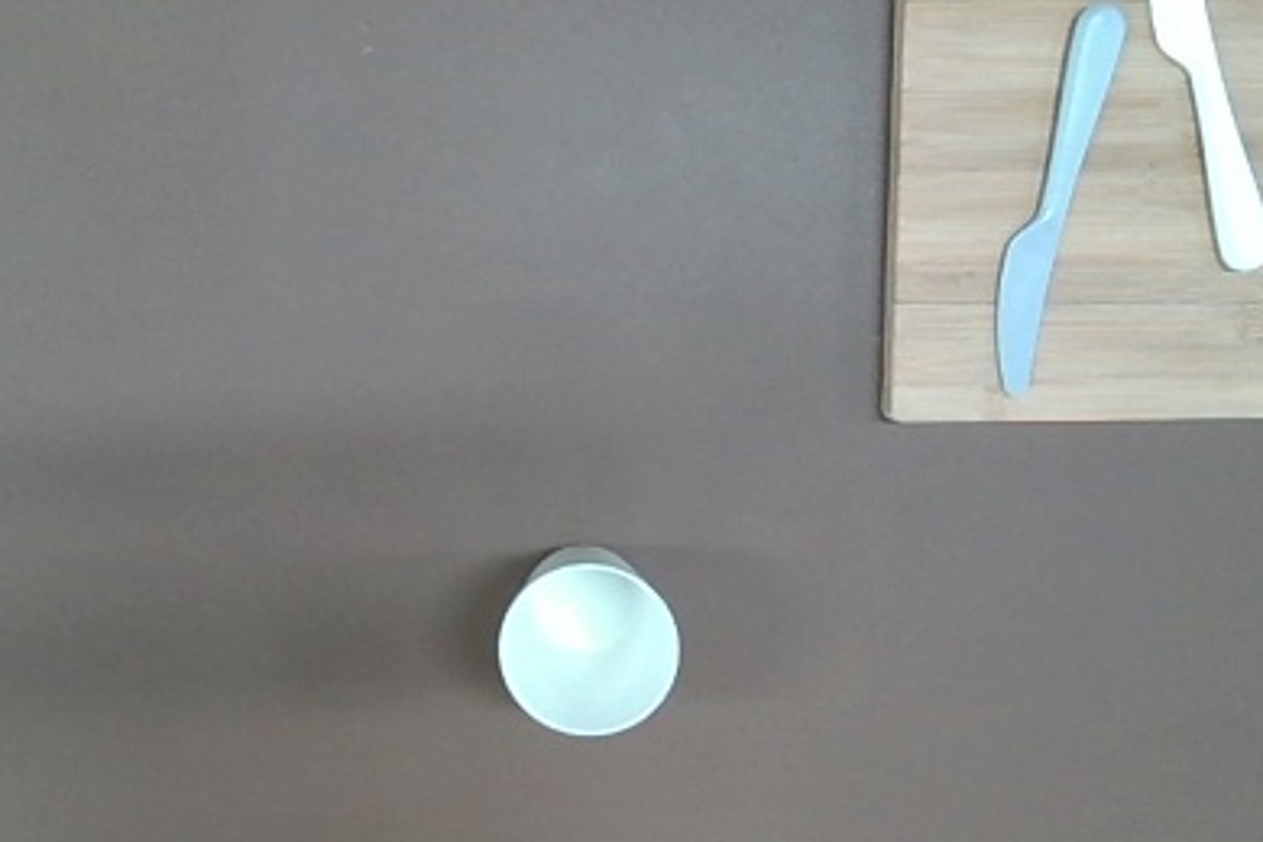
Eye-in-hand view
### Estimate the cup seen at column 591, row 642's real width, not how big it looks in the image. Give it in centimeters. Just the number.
7.7

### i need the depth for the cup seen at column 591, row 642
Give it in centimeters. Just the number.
56.3

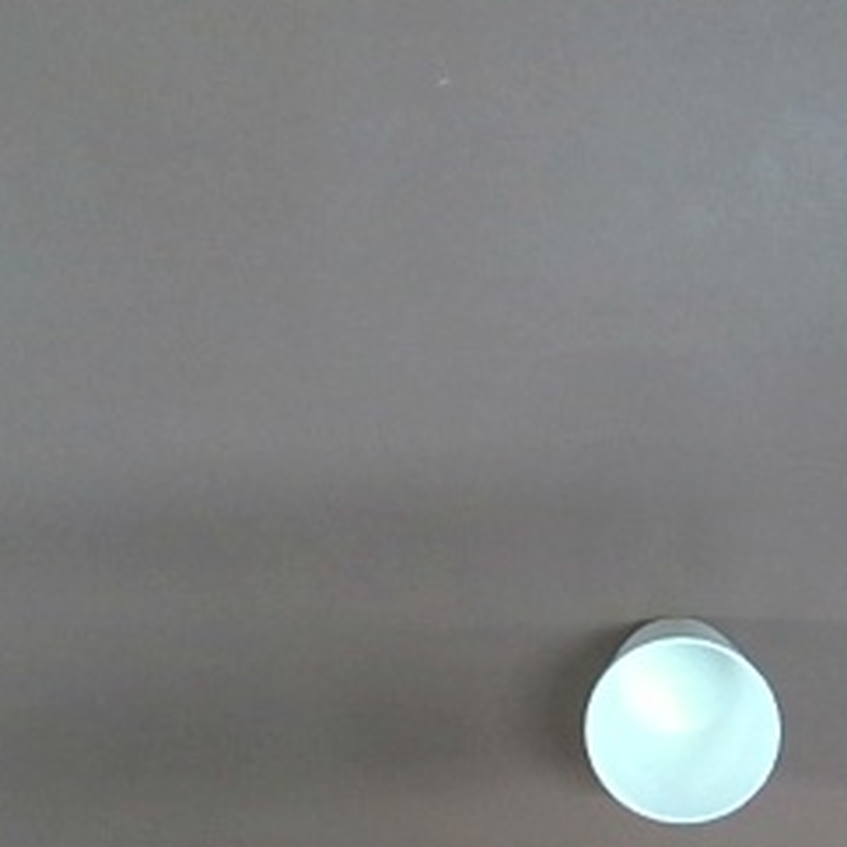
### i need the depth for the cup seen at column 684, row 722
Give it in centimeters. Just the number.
56.2

